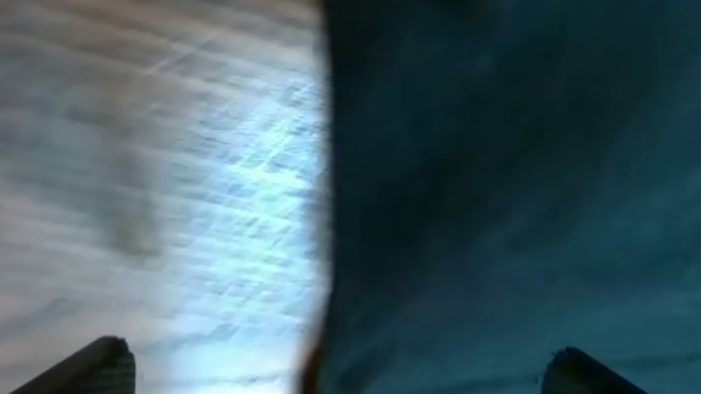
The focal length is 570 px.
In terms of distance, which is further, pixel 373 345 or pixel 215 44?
pixel 373 345

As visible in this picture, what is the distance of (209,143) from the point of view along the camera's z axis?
0.093 metres

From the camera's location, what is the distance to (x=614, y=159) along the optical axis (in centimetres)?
10.0

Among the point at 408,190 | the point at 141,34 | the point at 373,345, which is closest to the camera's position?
the point at 141,34

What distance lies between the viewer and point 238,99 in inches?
3.49

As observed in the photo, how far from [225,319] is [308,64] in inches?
2.32

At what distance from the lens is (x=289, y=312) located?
119 millimetres

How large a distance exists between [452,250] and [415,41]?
0.142 feet

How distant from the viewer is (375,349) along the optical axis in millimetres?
126

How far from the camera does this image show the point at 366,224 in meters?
0.106

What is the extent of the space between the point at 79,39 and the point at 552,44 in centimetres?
7.0

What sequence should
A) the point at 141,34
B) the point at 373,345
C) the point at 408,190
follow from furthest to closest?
1. the point at 373,345
2. the point at 408,190
3. the point at 141,34

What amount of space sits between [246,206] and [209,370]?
4.7 centimetres

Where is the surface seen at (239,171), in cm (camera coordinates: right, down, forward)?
(-1.9, -0.4, 9.7)

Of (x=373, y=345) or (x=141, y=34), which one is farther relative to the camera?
(x=373, y=345)

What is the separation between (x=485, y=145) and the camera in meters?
0.097

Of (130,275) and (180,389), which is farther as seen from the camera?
(180,389)

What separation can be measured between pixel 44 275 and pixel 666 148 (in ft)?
0.380

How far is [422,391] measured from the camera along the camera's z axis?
0.138 metres

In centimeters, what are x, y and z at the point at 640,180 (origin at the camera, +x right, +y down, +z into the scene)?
(5.3, -0.3, 10.4)

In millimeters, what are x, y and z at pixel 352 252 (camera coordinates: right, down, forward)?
(0, 10, 110)

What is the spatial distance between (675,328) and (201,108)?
11.4 centimetres

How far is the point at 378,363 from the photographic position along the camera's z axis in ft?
0.422
